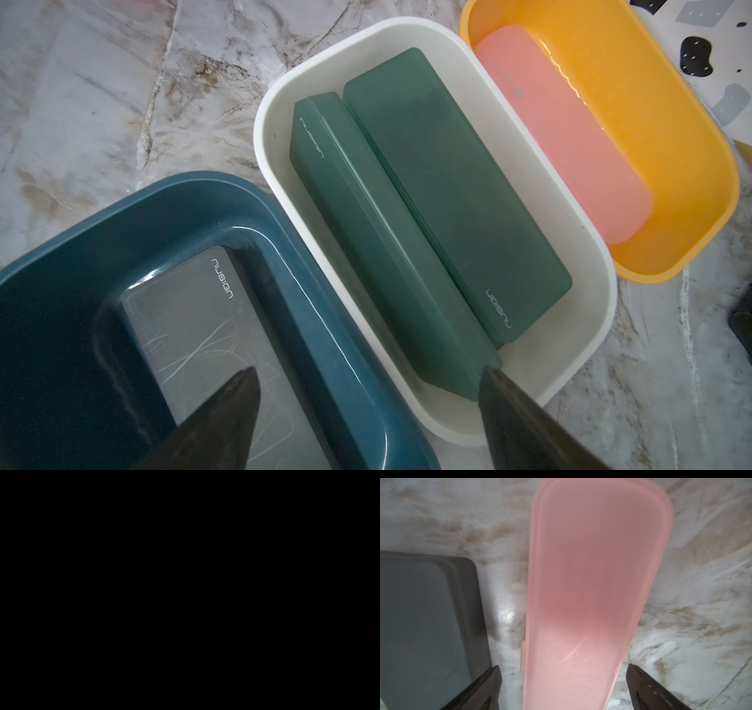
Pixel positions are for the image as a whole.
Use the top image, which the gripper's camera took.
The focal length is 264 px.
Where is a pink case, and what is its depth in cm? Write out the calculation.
Location: (562, 134)
Edges: (498, 29), (637, 231)
Apparent size = √((637 − 498)² + (231 − 29)²) = 245 px
Physical size ≈ 21.7 cm
Distance = focal length × physical size ÷ apparent size = 264 × 21.7 ÷ 245 = 23.4 cm
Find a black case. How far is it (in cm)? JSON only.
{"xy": [196, 316], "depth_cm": 16.8}
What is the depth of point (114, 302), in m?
0.181
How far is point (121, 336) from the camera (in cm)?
18.1
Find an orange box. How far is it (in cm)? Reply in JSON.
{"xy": [671, 121], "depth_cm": 23.0}
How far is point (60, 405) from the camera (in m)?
0.146
